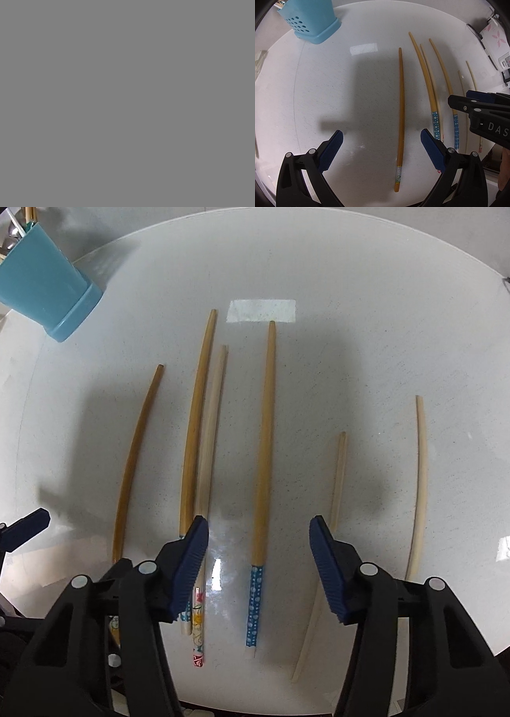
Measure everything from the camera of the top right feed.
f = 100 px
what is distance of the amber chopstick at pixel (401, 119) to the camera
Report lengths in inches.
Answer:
5.3
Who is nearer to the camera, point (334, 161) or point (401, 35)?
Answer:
point (334, 161)
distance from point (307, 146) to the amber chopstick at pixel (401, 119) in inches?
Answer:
6.4
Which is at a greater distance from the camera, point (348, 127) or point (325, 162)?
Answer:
point (348, 127)
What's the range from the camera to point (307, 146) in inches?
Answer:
4.7
